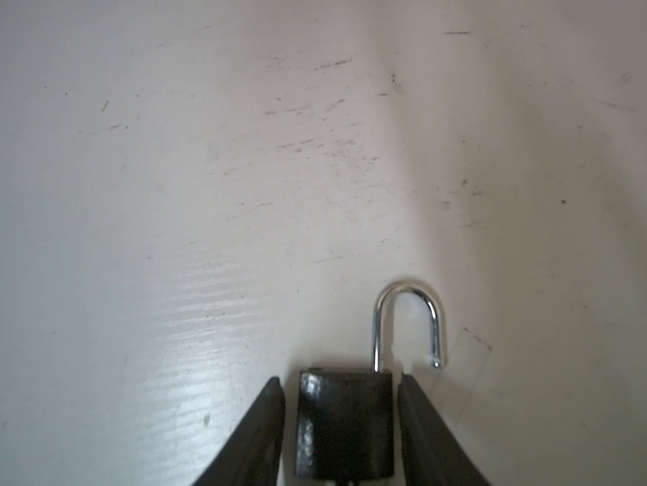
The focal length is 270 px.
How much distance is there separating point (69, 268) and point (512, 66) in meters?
0.23

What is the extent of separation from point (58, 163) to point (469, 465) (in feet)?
0.65

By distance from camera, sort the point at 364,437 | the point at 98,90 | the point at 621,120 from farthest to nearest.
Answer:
the point at 98,90 > the point at 621,120 > the point at 364,437

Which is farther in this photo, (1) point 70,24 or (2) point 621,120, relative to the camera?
(1) point 70,24

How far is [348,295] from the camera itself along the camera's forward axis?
0.11 metres

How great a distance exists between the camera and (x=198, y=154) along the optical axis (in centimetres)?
13.5

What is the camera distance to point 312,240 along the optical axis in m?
0.12

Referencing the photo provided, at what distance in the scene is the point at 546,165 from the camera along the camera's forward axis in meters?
0.12

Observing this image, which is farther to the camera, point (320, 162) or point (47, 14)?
point (47, 14)

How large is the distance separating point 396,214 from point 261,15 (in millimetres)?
135

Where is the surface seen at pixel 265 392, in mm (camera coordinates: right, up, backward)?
(-17, -42, -85)

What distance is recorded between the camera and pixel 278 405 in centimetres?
9.0

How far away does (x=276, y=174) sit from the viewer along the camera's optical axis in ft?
0.42

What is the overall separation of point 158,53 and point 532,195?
203 mm

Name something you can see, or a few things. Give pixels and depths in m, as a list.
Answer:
- white table [195, 168]: 0.132 m
- black padlock [345, 420]: 0.088 m

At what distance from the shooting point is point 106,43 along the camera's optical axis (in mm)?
161

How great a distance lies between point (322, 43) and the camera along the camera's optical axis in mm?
146

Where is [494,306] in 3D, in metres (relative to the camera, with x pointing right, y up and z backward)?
(0.067, -0.023, -0.102)
